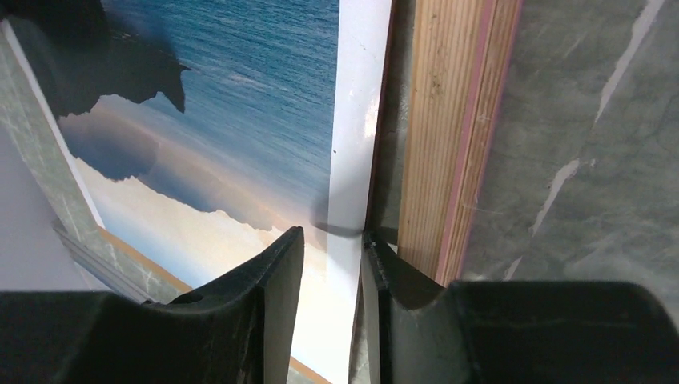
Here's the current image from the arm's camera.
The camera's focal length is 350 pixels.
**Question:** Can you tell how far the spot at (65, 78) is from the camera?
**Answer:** Roughly 0.235 metres

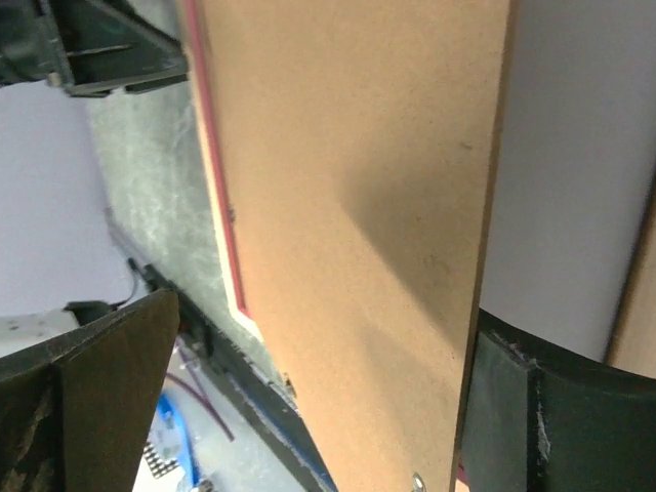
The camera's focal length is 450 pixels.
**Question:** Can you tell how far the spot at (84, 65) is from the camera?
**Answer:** Roughly 0.303 metres

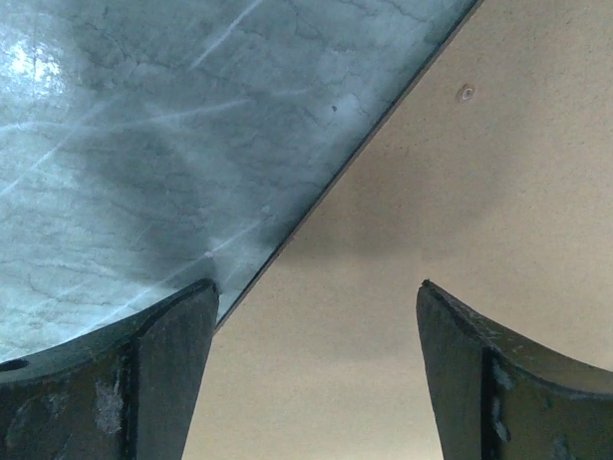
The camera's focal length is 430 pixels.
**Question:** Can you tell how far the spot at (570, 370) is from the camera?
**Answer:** Roughly 0.071 metres

